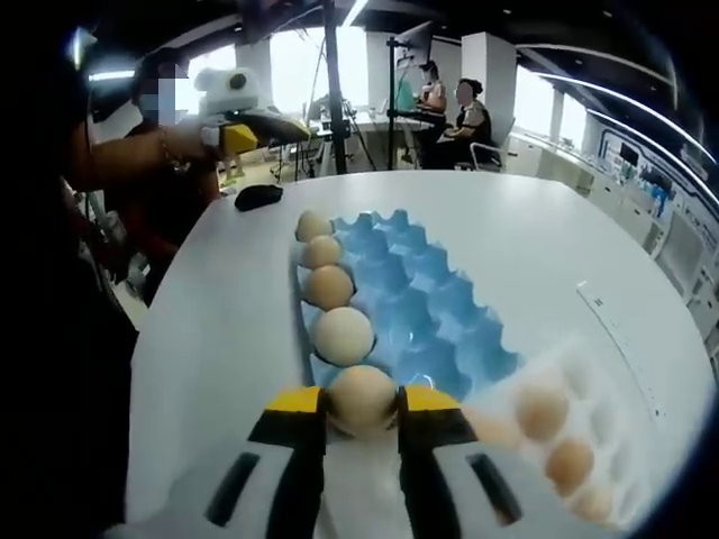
Q1. The spot at column 510, row 290 or the spot at column 179, row 370: which one is nearer the camera? Reply in plain English.
A1. That would be the spot at column 179, row 370.

Q2. Which is nearer to the camera, would you say: the spot at column 543, row 383 or the spot at column 397, row 221? Reply in plain English.
A2. Pretty sure it's the spot at column 543, row 383.

Q3. Checking: how far is the spot at column 510, row 290 from the spot at column 175, row 372? Reply in plain English.
A3. About 0.359 m.

